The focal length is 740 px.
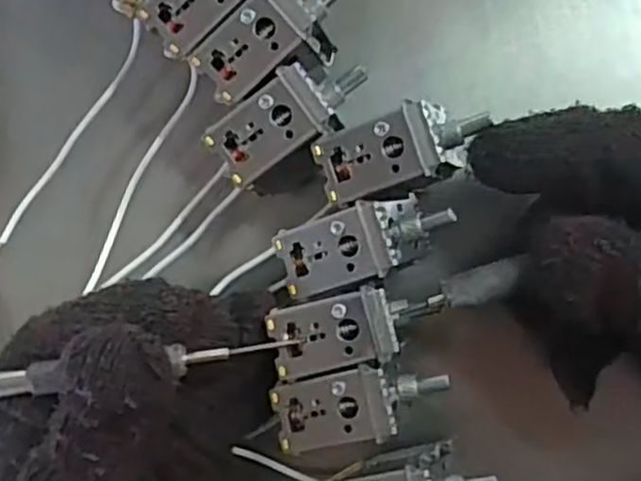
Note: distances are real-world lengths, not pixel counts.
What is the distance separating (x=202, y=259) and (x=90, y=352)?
9.6 centimetres

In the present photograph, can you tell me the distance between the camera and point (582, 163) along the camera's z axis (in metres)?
0.212

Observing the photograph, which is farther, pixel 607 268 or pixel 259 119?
pixel 259 119

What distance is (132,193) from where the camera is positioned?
29.0 cm

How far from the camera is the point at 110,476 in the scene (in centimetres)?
20.6

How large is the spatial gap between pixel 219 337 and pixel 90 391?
4.2 centimetres

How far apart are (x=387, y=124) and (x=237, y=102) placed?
0.048m

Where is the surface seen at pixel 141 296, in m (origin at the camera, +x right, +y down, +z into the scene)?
(-0.052, 0.016, 0.220)

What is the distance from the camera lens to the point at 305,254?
0.233m

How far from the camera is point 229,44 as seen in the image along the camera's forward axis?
0.234m

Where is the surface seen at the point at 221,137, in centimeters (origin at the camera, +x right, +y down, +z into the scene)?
(-3.1, -3.3, 23.5)

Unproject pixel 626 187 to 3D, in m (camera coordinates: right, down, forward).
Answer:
(0.088, -0.015, 0.207)

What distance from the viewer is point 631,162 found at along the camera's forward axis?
207 mm

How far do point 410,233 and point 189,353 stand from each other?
0.077 metres

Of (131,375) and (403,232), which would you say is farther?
(403,232)

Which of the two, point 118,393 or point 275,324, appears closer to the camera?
point 118,393

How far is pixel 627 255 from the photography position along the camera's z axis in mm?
195

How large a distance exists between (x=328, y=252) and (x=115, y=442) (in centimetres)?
8.2

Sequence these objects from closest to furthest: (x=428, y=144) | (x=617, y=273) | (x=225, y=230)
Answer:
(x=617, y=273) → (x=428, y=144) → (x=225, y=230)

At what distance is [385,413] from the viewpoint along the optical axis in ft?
0.723

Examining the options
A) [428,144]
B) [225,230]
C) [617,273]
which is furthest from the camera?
[225,230]

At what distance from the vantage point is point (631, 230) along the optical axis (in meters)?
0.200

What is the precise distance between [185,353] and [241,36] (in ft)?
0.327
